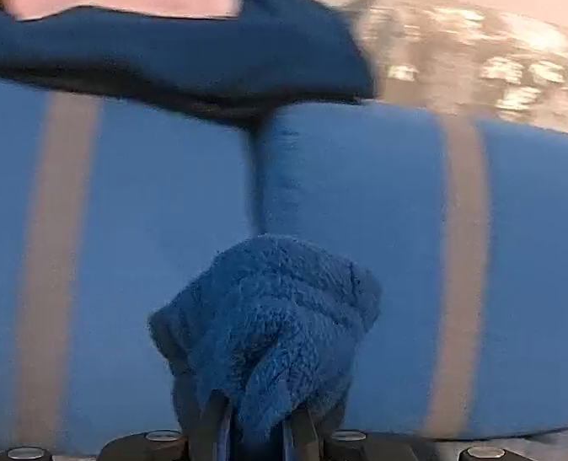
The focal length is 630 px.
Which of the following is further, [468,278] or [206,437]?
[468,278]

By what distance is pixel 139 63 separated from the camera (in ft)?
1.713

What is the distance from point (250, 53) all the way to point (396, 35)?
0.665ft

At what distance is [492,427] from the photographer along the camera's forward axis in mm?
611

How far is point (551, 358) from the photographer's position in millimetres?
616

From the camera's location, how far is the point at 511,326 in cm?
60.2

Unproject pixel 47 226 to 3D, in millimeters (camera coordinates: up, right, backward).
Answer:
(5, -189, -480)

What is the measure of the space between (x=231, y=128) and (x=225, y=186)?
0.188 ft

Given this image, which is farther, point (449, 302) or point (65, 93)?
point (449, 302)

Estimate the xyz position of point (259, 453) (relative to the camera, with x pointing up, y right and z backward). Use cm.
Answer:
(-4.1, -0.4, -11.0)

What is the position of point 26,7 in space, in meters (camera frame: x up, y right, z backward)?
(0.216, -0.242, -0.540)

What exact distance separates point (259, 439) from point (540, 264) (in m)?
0.566

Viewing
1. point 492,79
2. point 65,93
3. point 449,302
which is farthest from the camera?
point 492,79

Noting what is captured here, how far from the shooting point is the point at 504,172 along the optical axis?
0.610 m

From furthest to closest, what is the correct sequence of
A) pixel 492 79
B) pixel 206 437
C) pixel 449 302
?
1. pixel 492 79
2. pixel 449 302
3. pixel 206 437

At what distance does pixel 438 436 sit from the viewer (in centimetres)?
59.9

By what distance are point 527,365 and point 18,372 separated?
49.0 cm

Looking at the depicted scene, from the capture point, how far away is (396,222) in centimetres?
57.7

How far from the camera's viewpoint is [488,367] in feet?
1.962

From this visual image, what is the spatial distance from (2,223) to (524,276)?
0.489 metres

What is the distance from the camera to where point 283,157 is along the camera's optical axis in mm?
572

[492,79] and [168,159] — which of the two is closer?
[168,159]

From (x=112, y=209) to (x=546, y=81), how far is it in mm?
550
